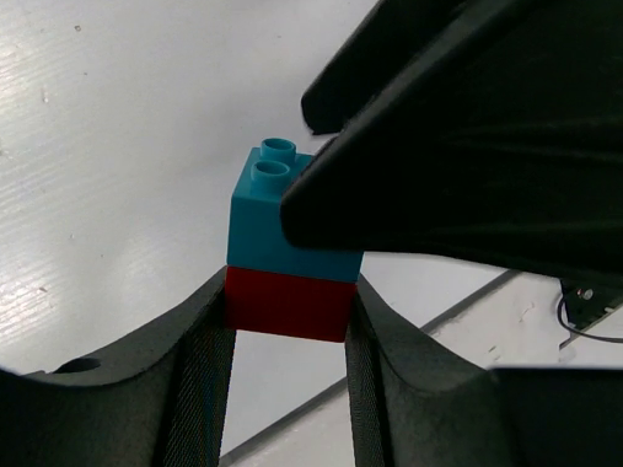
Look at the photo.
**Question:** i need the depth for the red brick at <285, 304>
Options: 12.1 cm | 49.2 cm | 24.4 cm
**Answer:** 12.1 cm

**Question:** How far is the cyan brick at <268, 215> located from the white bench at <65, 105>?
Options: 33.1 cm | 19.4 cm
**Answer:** 19.4 cm

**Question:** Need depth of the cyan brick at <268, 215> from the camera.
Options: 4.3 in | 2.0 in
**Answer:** 4.3 in

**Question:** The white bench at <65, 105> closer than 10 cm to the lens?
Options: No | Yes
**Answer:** No

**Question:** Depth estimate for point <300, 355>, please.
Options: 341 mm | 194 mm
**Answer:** 341 mm

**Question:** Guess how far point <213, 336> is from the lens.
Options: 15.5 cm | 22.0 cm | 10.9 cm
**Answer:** 10.9 cm

